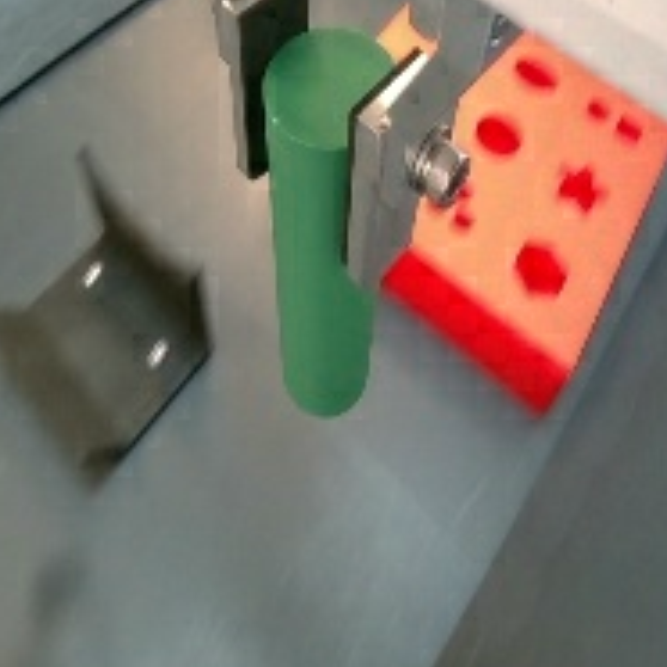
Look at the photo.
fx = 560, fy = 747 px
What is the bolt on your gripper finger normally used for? Fastening parts together
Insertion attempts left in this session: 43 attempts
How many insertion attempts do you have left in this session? I have 43 attempts left in this session.
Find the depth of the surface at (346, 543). 35.2 cm
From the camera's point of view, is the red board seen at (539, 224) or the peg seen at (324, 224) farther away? the red board
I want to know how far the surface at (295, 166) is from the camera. 12.6 cm
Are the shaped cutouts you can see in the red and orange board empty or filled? The cutouts I can see in the board look empty.
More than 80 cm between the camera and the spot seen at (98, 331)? no
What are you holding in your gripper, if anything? I am holding a green cylinder between my gripper's fingers.
